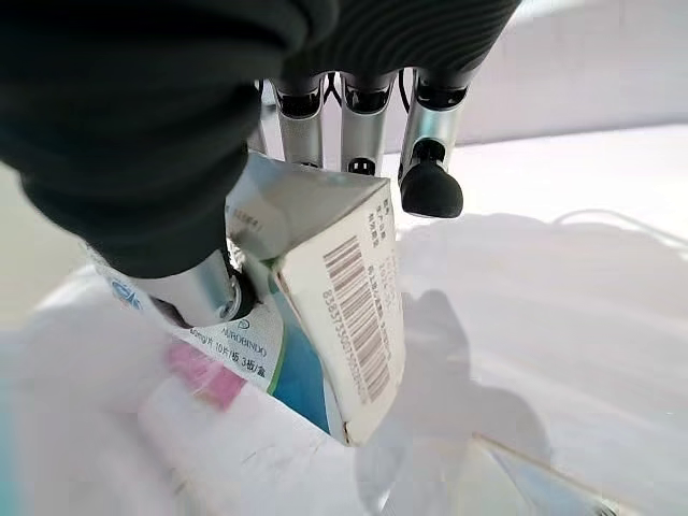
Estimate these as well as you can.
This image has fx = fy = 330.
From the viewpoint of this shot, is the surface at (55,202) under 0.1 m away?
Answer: Yes
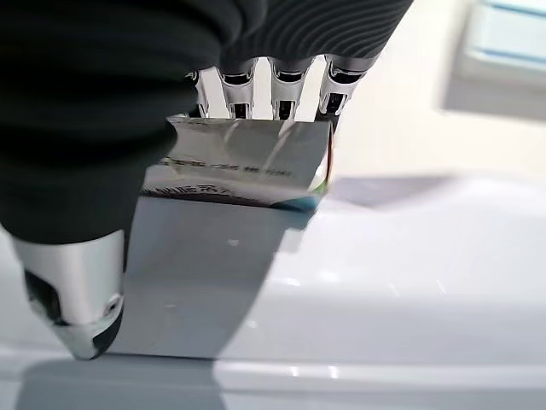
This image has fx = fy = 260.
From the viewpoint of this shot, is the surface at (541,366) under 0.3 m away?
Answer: Yes
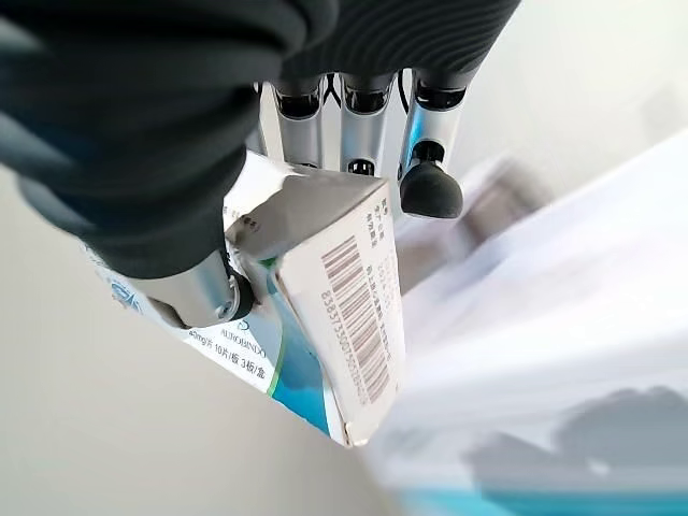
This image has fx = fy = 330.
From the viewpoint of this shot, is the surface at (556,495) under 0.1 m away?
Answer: No
